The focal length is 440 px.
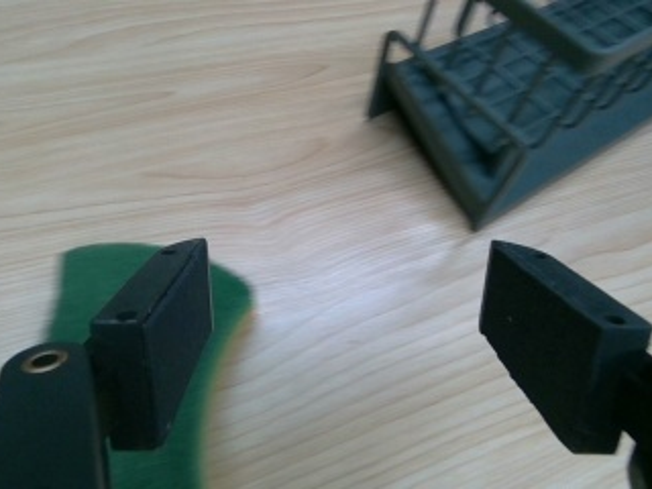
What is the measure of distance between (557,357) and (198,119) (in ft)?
0.727

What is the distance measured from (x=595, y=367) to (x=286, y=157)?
0.194 metres

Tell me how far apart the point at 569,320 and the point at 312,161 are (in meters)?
0.182

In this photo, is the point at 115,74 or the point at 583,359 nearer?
the point at 583,359

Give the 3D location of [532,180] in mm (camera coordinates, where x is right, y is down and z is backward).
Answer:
(109, -34, -238)

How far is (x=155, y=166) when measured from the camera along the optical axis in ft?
0.742

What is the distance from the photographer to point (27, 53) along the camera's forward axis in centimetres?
25.4

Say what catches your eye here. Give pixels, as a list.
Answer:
- rack (524, 113)

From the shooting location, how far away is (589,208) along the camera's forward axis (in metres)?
0.252

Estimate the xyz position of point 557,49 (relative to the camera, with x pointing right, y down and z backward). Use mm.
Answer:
(79, -67, -154)

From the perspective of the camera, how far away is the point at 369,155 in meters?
0.250

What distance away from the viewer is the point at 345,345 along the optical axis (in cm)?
19.1

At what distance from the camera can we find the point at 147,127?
0.238m

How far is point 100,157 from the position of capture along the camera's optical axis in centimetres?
22.4

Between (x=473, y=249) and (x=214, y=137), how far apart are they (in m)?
0.150

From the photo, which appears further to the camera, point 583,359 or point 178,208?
point 178,208

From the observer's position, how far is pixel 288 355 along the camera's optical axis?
18.6cm

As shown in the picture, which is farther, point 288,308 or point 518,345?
point 288,308
